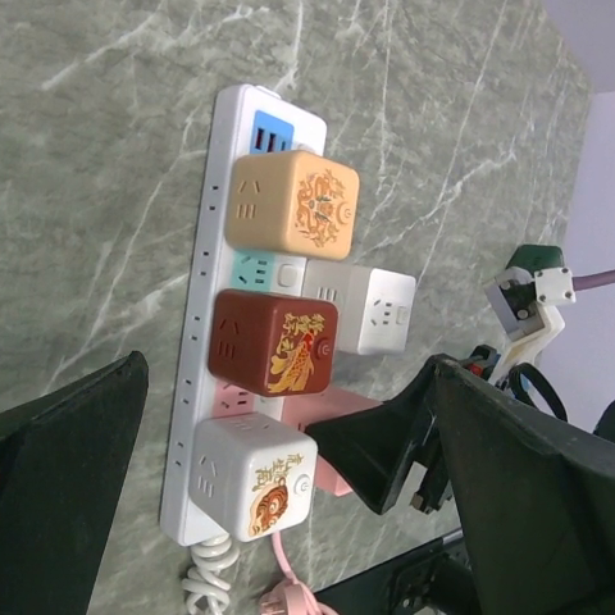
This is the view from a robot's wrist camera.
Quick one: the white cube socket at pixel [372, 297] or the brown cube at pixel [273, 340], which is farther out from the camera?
Checking the brown cube at pixel [273, 340] against the white cube socket at pixel [372, 297], the farther from the camera turns out to be the white cube socket.
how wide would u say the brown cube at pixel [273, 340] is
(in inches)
The span of the brown cube at pixel [273, 340] from edge to edge is 2.9 in.
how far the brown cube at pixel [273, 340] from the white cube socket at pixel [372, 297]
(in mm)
The actual distance between the brown cube at pixel [273, 340] and the white cube socket at pixel [372, 297] is close to 88 mm.
